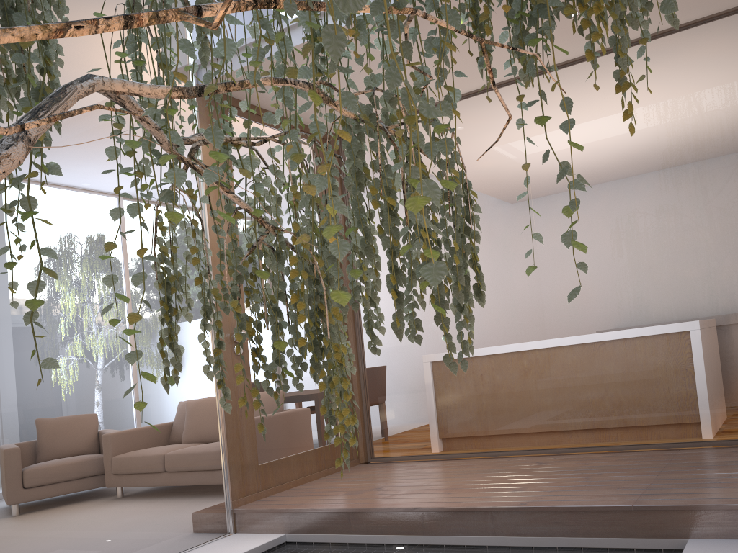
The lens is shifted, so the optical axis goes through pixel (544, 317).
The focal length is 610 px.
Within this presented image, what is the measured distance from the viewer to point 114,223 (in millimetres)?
3009

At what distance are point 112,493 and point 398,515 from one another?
1.34 meters

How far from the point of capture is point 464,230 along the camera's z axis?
3.97ft

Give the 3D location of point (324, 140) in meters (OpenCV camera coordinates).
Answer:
(-1.61, -1.30, 4.46)

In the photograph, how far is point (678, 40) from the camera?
11.7 feet

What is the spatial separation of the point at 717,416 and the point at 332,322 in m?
2.65

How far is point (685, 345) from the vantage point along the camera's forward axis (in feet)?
11.6

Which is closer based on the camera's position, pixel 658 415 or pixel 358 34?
pixel 358 34

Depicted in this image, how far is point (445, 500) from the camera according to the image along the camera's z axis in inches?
118

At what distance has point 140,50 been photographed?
1313 mm

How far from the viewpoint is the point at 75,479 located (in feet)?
8.94

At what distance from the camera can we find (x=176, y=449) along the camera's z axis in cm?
317

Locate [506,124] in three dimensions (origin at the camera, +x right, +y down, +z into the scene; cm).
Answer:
(-6, -33, 105)

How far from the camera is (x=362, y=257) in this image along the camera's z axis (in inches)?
57.6

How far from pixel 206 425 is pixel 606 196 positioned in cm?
262

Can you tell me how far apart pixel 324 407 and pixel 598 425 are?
8.57 feet

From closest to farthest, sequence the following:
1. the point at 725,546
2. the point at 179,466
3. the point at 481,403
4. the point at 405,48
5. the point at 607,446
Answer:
the point at 405,48
the point at 725,546
the point at 179,466
the point at 607,446
the point at 481,403

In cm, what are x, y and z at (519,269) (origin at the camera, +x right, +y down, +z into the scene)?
(-14, -31, 397)

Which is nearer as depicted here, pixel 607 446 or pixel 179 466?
pixel 179 466

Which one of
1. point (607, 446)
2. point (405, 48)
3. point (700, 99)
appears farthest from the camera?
point (607, 446)

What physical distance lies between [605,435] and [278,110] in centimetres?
277

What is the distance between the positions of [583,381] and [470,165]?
1658 millimetres

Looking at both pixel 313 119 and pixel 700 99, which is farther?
pixel 700 99
